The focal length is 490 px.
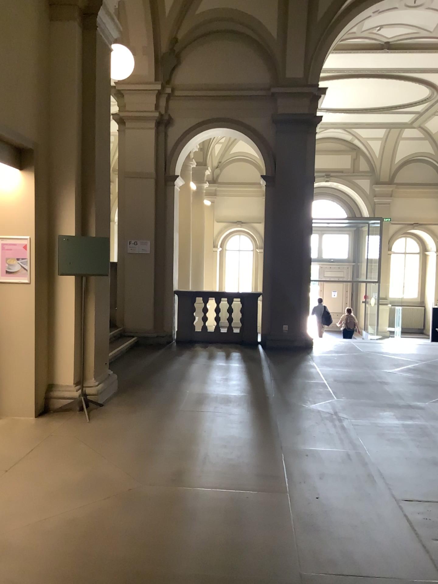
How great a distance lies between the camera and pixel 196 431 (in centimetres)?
447

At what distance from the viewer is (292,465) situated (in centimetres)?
377

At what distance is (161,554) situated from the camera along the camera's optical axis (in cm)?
257

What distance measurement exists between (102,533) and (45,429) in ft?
6.44

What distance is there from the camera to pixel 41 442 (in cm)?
412

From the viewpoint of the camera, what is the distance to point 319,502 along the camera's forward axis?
3195mm

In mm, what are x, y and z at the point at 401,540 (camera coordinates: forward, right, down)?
(2775, 1047, 1455)

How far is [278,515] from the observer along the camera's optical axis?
3012 millimetres

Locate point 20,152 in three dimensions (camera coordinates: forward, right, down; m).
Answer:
(4.62, -1.88, -1.26)

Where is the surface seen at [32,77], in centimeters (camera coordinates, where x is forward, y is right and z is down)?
(473, -181, -202)

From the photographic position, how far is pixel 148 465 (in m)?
3.70

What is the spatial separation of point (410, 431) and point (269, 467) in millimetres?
1650

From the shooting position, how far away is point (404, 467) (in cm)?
375

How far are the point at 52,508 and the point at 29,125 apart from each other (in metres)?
3.49

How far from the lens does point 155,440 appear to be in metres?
4.22
